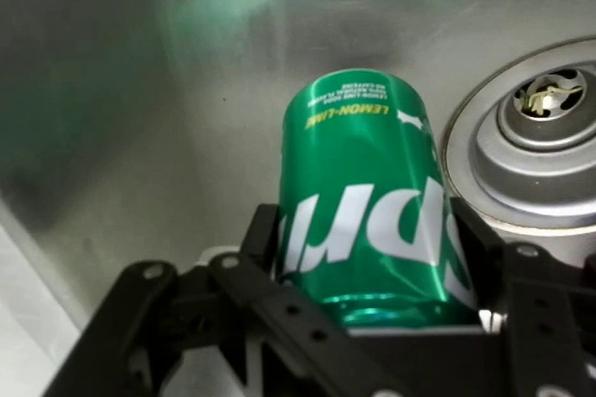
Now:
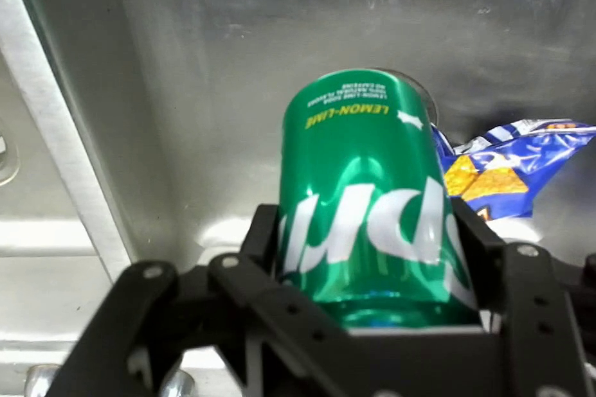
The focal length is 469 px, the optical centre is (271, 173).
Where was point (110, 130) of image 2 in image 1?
[67, 151]
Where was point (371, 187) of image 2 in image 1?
moved
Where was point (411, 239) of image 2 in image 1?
moved
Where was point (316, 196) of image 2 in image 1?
moved
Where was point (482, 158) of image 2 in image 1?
out of view
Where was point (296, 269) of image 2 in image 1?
moved
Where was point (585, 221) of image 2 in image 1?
out of view
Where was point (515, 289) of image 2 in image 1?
on the gripper
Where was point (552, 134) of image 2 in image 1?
out of view
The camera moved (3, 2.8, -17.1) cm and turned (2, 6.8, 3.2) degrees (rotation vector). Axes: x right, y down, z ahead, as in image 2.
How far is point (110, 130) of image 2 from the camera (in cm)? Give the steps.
Same point in image 1: (67, 151)
Lens distortion: small
Corrected for the turn = (67, 151) rotated by (-2, -6.8, -3.2) degrees = (-3, 180)
Parallax in x = -3 - 110 = -113 px
Pixels from centre = -3 - 271 = -274 px
Depth = (focal length * move right - pixels from centre * move ahead) / parallax = (469 * 3 - (-274) * (-17.1)) / (-113) = (1407 - 4685.4) / (-113) = -3278.4 / (-113) = 29.0 cm
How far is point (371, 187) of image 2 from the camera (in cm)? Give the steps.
Same point in image 1: it moved, so can't triangulate
Depth: about 13.5 cm
